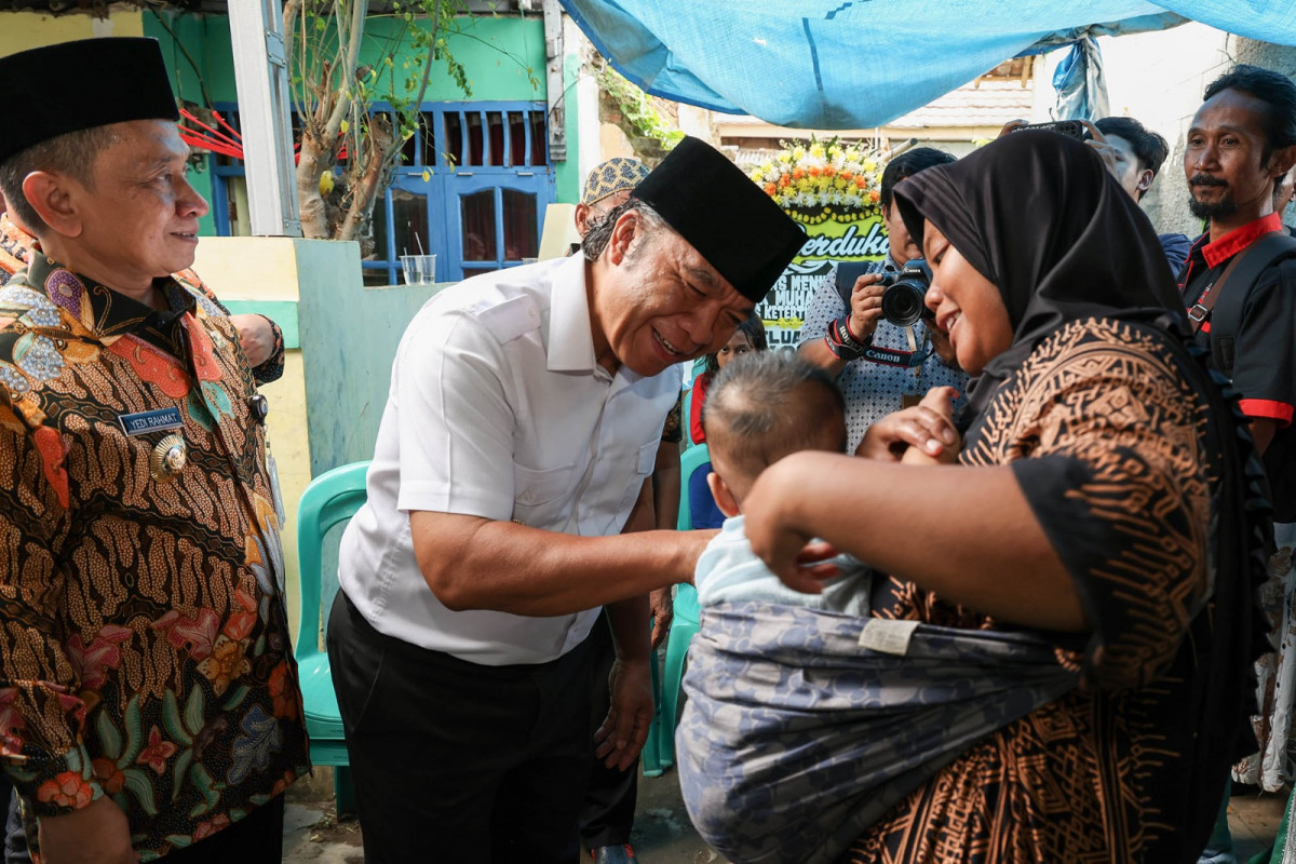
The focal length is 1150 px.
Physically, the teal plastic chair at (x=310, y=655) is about seventy-one centimetres in length.
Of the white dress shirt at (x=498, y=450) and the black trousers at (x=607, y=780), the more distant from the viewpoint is the black trousers.
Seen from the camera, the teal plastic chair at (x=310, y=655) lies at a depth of two hundred forty-two centimetres.
